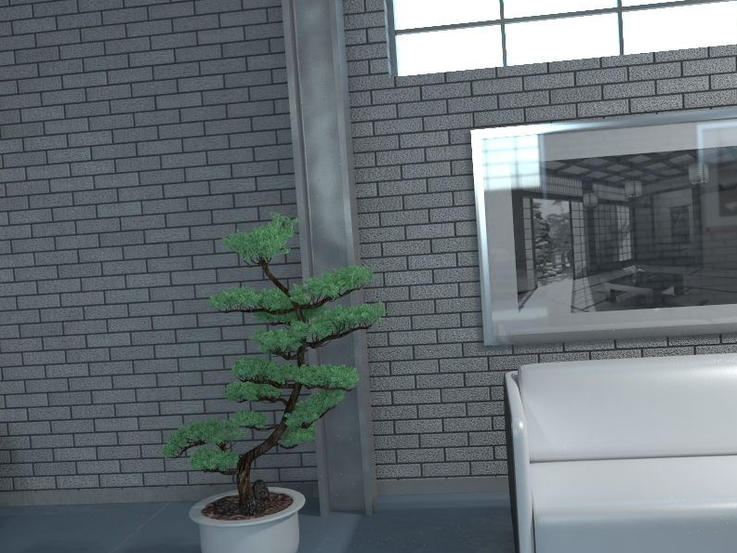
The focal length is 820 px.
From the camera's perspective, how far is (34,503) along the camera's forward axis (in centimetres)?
425

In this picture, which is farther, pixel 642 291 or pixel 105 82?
pixel 105 82

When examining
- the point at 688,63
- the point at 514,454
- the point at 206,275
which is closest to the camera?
the point at 514,454

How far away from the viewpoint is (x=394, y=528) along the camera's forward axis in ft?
11.6

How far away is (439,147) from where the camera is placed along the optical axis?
389 cm

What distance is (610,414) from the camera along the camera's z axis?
306 centimetres

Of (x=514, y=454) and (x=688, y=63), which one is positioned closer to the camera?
(x=514, y=454)

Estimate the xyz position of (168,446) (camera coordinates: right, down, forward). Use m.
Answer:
(-0.77, 0.66, 3.18)

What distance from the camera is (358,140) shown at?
3935 mm

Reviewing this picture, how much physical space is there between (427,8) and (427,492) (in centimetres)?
235

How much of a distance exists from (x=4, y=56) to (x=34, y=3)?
1.00 ft

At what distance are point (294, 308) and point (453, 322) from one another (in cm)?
132

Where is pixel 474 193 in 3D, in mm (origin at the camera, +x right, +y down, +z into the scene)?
(498, -388, 3875)

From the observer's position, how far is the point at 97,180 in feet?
13.5

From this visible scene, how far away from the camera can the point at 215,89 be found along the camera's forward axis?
13.2ft

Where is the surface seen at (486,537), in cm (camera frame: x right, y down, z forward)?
(48, 107, 334)

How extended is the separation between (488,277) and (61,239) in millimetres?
2134

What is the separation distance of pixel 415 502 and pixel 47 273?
2160 millimetres

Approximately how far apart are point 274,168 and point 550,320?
1501 millimetres

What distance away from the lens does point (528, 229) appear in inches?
151

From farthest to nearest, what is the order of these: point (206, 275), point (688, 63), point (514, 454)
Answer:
1. point (206, 275)
2. point (688, 63)
3. point (514, 454)

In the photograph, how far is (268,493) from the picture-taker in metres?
3.22
